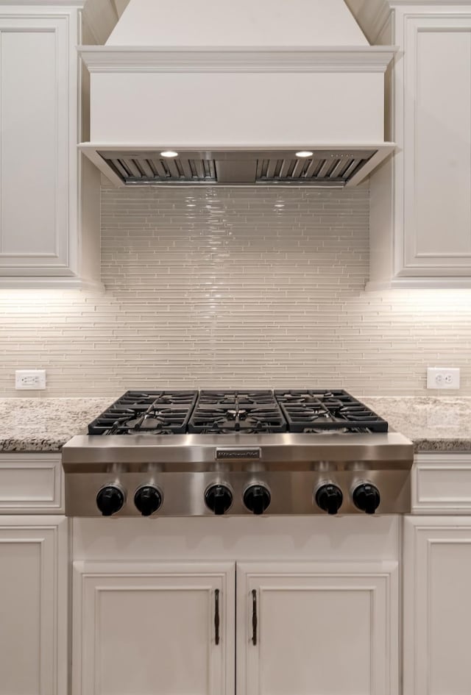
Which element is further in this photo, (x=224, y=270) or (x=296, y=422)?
(x=224, y=270)

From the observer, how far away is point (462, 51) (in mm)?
1709

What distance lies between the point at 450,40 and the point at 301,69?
21.0 inches

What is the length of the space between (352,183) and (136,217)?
0.88 m

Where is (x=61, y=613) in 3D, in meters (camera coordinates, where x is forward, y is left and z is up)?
(1.43, 0.49, -0.74)

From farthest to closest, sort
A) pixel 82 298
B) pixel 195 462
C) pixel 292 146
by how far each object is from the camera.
1. pixel 82 298
2. pixel 292 146
3. pixel 195 462

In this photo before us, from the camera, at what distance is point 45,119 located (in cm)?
172

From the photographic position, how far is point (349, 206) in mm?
2088

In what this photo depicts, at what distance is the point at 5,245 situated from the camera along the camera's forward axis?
5.69 ft

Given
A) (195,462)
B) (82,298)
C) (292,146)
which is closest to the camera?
(195,462)

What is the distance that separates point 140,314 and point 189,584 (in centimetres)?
108

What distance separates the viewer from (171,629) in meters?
1.42

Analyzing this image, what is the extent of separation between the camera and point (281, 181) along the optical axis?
205 cm

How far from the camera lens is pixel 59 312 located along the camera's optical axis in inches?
81.7

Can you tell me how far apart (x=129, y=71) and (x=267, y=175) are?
2.08ft

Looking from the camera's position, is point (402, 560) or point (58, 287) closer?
point (402, 560)

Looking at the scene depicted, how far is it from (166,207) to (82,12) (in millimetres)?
703

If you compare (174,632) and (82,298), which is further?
(82,298)

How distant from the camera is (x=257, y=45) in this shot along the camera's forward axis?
168 cm

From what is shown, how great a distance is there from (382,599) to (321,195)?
58.3 inches

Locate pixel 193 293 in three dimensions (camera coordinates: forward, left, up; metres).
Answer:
(2.10, 0.17, 0.22)

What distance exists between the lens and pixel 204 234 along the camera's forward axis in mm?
2088

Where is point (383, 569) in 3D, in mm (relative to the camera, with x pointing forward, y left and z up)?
(1430, -412, -621)
